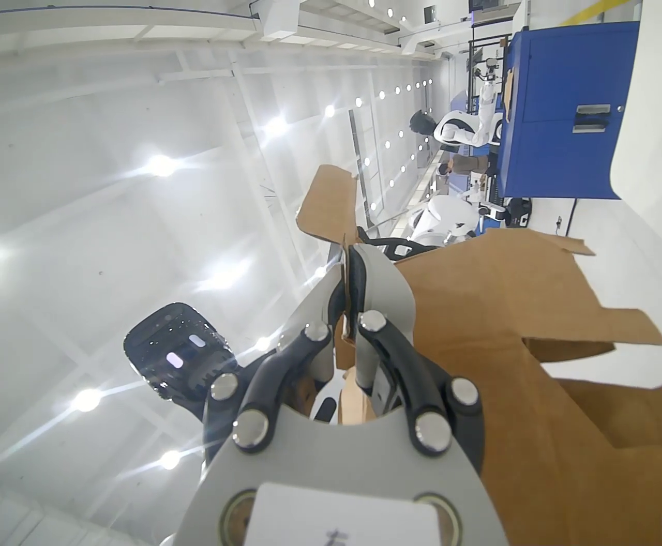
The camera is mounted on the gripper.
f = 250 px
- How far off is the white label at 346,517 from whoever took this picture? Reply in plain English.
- Estimated at 0.04 m.
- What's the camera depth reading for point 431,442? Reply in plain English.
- Looks like 0.05 m.
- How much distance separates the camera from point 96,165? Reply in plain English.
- Estimated at 2.79 m.
